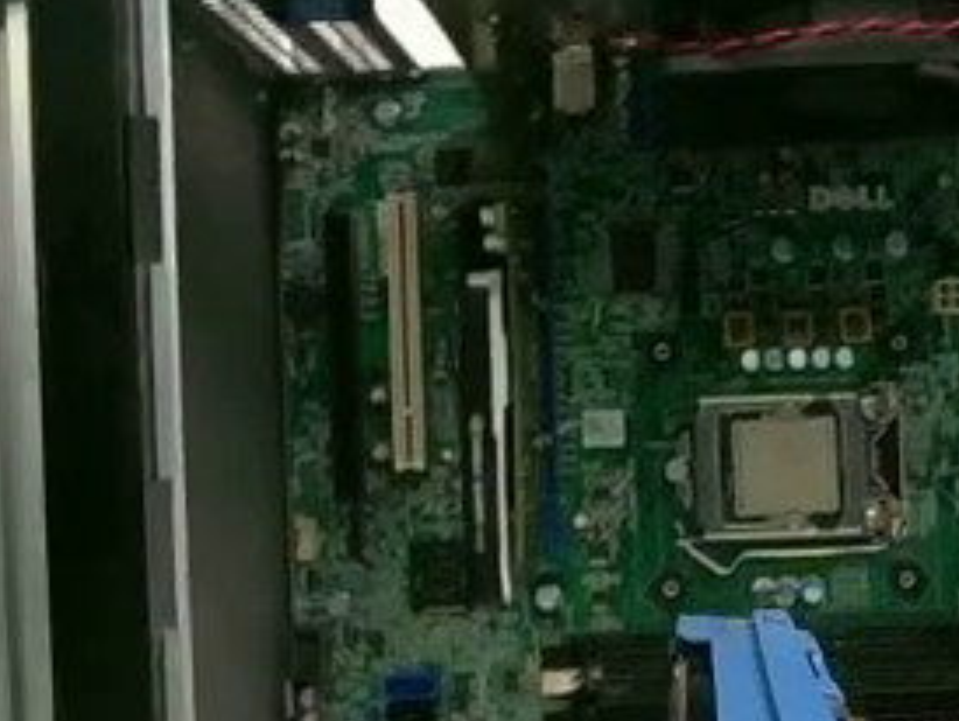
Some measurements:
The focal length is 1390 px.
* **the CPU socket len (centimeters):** 6.6
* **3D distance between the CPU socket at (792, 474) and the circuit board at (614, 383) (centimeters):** 6.3
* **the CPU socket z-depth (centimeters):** 43.4
